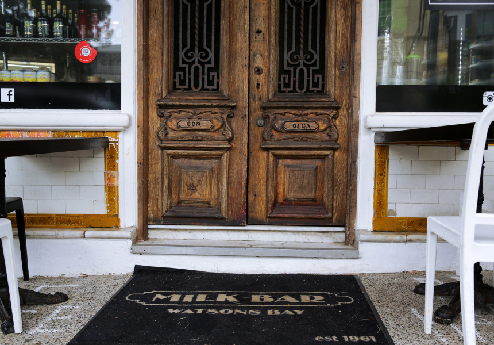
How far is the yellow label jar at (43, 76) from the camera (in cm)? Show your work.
Edges: (36, 75), (50, 75)
True span ≈ 10.3 cm
Apparent span = 50 - 36 = 14 px
Focal length ≈ 380 px
Distance = focal length * true span / apparent span = 380 * 10.3 / 14 = 279.6 cm
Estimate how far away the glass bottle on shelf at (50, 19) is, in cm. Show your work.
Edges: (48, 4), (52, 37)
True span ≈ 24.7 cm
Apparent span = sqrt((52 - 48)^2 + (37 - 4)^2) = 33 px
Distance = focal length * true span / apparent span = 380 * 24.7 / 33 = 284.4 cm
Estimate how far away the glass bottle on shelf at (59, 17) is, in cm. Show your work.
Edges: (59, 0), (59, 38)
True span ≈ 28.4 cm
Apparent span = 38 - 0 = 38 px
Distance = focal length * true span / apparent span = 380 * 28.4 / 38 = 284.0 cm
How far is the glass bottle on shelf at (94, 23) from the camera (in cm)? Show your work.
Edges: (95, 8), (95, 38)
True span ≈ 22.3 cm
Apparent span = 38 - 8 = 30 px
Distance = focal length * true span / apparent span = 380 * 22.3 / 30 = 282.5 cm
